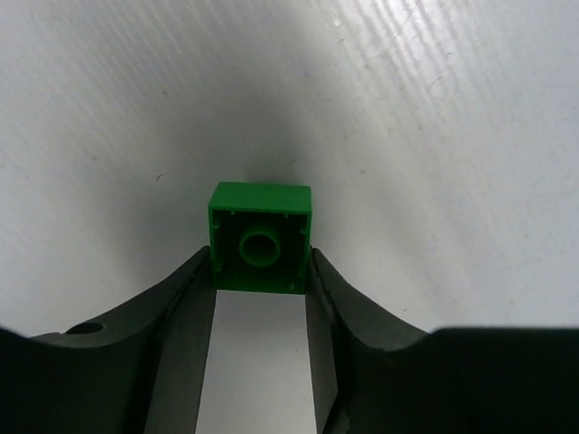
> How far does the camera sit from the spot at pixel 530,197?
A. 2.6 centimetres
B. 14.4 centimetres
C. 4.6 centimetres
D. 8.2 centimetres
B
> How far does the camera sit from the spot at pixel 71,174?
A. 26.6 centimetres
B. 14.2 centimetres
B
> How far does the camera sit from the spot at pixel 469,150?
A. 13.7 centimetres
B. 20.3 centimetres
A
